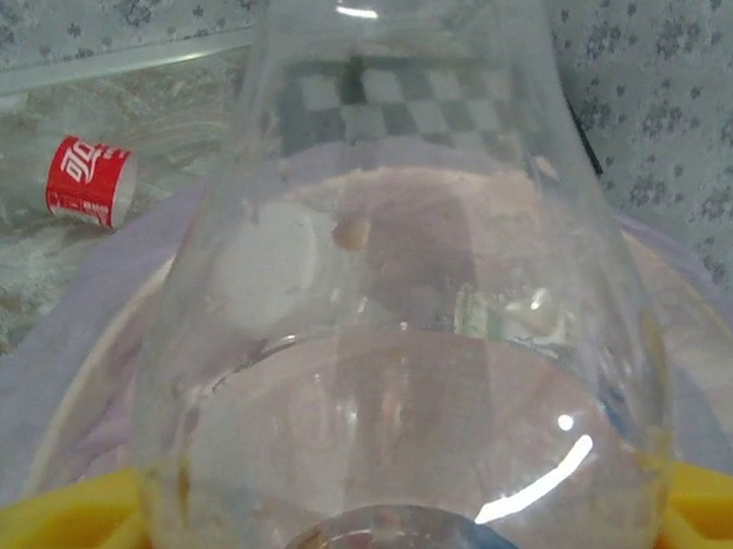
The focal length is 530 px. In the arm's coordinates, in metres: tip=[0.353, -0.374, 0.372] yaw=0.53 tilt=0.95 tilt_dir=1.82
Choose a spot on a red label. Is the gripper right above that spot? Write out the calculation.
Red label: at (85, 171)
Where the gripper would land: (231, 513)
Offset right in the image: about -0.138 m
Offset up in the image: about 0.225 m
Image right, in the arm's axes = (cos(yaw), sin(yaw)) = (cos(0.53), sin(0.53)) = (0.863, 0.506)
Image up, in the arm's axes = (-sin(yaw), cos(yaw)) = (-0.506, 0.863)
Move = offset right * image right + offset up * image up = -0.138 * (0.863, 0.506) + 0.225 * (-0.506, 0.863) = (-0.233, 0.124) m
New position = tip + move = (0.353, -0.374) + (-0.233, 0.124) = (0.120, -0.250) m
Length of the move = sqrt((-0.233)^2 + 0.124^2) = 0.264 m
Lined up (within 0.02 m)? 0.264 >= 0.02, so no
